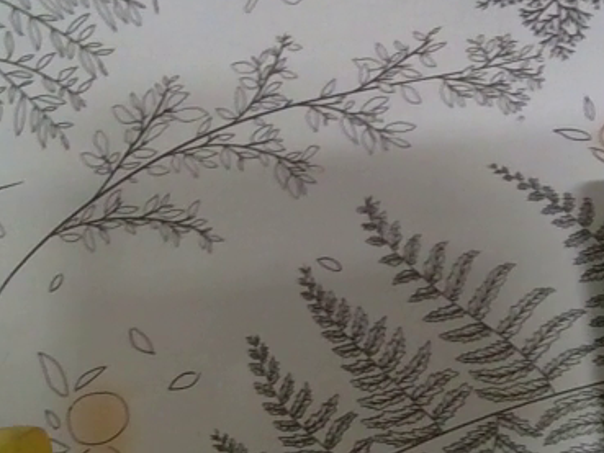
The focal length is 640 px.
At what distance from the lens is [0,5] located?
146 mm

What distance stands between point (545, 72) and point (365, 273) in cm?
5.9

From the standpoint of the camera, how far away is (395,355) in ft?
0.437

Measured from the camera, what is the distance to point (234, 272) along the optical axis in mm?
137

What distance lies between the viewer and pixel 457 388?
132 mm

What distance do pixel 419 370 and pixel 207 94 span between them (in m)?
0.075

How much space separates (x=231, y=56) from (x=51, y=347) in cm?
7.3

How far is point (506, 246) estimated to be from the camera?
0.436 ft

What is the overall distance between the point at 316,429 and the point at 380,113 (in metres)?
0.068

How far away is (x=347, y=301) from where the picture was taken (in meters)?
0.135

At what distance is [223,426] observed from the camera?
5.33 inches

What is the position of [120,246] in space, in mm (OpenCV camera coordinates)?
(-38, 4, 140)

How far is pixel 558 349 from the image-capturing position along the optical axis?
0.428 feet

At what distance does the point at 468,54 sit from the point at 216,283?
0.242ft

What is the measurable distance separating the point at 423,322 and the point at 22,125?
0.317 feet

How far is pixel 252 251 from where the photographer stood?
137 mm

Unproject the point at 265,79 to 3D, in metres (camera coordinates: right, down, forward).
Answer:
(-0.008, -0.032, 0.140)

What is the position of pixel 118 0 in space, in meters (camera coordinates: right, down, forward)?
(-0.040, -0.050, 0.144)
